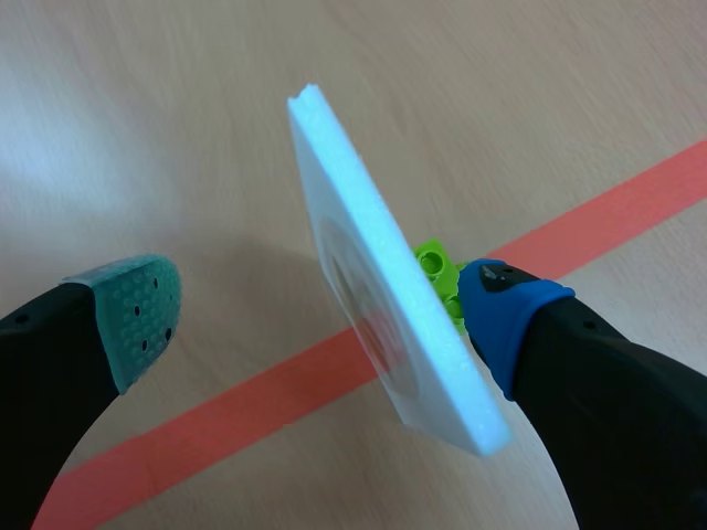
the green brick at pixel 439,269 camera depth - 0.148 m
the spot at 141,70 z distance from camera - 0.185 m
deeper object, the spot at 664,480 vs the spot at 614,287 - the spot at 614,287
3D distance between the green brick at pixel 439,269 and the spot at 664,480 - 0.094 m
